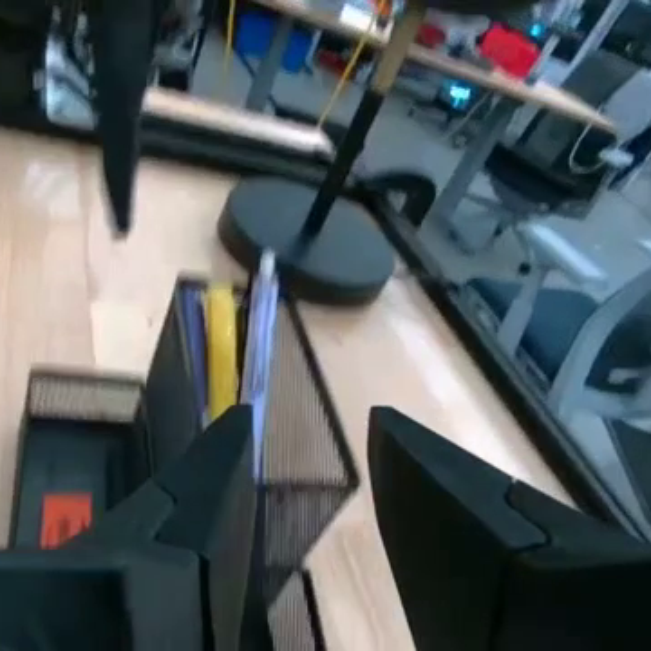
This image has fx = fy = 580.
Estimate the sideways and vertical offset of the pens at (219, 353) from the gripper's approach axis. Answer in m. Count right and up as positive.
(-0.023, -0.035)
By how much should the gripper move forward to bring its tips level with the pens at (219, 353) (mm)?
117
